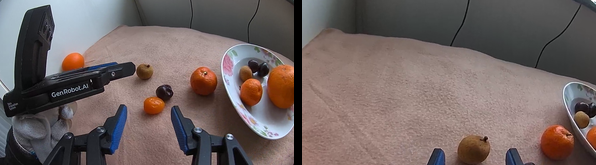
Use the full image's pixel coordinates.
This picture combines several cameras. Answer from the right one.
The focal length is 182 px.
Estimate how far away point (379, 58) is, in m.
0.222
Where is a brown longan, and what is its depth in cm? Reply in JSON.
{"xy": [474, 149], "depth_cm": 15.2}
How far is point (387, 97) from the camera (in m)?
0.184
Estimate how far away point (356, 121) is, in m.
0.152
